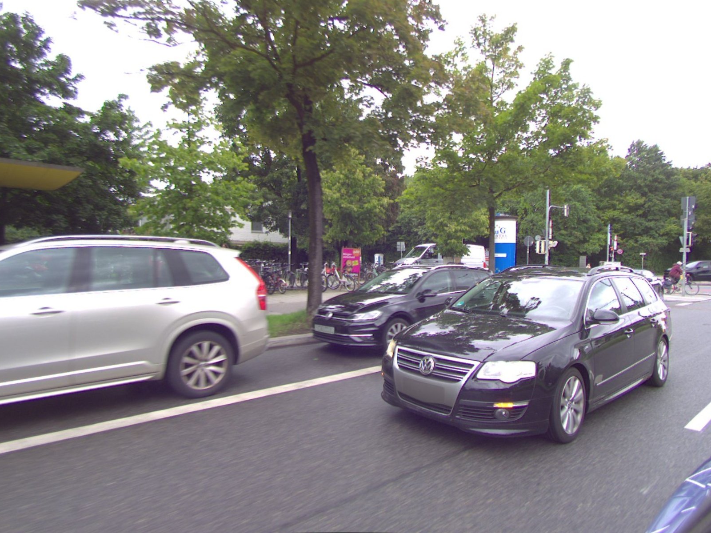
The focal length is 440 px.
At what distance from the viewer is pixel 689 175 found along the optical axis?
57.4 m

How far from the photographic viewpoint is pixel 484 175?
12157mm

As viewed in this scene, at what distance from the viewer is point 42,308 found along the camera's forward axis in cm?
391

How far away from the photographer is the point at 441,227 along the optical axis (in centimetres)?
2591

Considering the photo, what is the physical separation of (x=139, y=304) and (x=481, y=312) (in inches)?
140

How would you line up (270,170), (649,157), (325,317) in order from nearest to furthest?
1. (325,317)
2. (270,170)
3. (649,157)

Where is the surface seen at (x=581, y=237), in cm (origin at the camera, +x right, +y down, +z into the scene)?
(2554, -312, 5048)

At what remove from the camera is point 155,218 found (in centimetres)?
1433

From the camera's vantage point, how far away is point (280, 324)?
360 inches

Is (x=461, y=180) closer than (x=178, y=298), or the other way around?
(x=178, y=298)

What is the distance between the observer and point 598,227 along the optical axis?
165 feet

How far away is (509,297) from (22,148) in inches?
759

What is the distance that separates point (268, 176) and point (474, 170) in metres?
16.5

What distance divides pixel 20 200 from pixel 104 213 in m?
4.52

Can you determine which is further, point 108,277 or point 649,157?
point 649,157

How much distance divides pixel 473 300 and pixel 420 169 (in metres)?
7.47

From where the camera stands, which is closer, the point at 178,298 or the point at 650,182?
the point at 178,298

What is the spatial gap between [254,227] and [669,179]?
49.1 meters

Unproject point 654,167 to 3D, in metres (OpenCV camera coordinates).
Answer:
(37.84, -12.07, 56.53)

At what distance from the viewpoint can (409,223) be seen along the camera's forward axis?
6485 centimetres

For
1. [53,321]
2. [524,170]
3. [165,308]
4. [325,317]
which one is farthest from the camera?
[524,170]

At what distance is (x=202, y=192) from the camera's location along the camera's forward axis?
1458 cm

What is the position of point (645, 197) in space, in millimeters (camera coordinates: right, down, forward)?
(34136, -7778, 52550)
